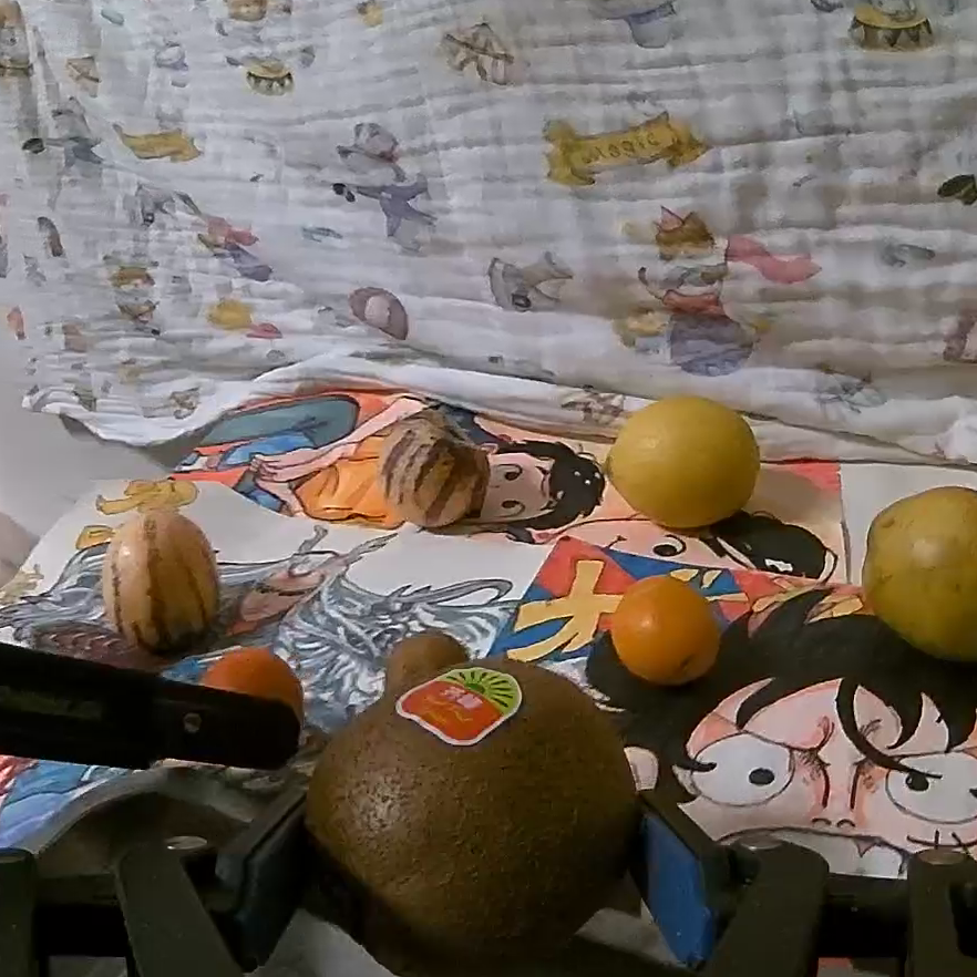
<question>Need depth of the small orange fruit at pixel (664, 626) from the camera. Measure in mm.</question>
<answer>It's about 249 millimetres away.</answer>
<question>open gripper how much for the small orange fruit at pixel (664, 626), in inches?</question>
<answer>1.4 inches, roughly.</answer>
